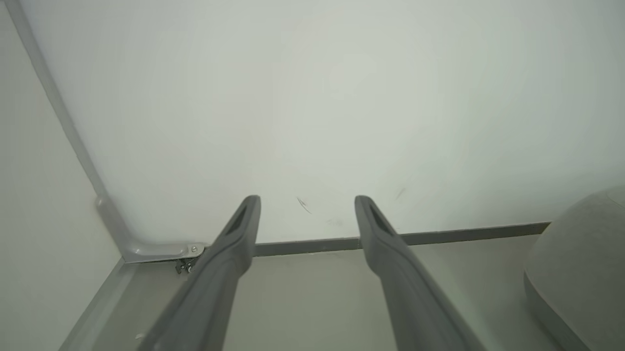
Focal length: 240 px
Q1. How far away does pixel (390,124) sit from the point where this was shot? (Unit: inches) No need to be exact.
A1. Looks like 22 in.

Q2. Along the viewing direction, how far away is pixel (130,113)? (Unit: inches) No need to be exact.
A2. About 19 in.

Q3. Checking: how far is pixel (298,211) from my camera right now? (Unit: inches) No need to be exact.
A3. It's 26 in away.

